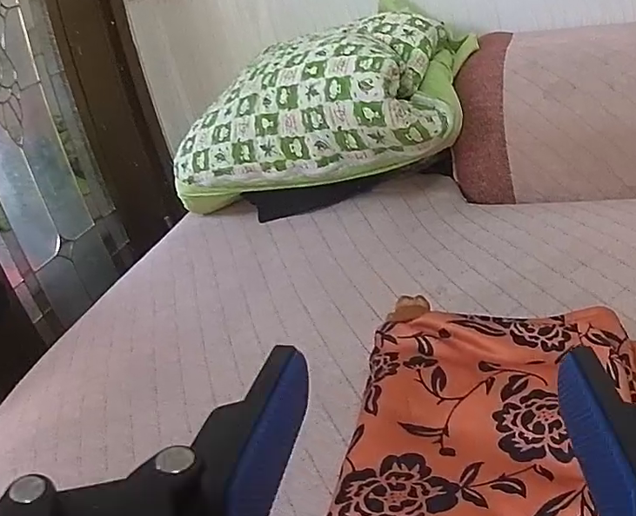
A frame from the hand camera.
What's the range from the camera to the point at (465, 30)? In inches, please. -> Approximately 37.5 in.
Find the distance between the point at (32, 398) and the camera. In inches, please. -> Approximately 24.8 in.
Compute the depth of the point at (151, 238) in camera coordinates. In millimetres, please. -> Approximately 1374 mm.
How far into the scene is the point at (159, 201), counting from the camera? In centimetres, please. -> Approximately 139.6 cm.
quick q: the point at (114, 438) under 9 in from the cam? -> No.
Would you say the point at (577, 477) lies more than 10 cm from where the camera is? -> Yes.
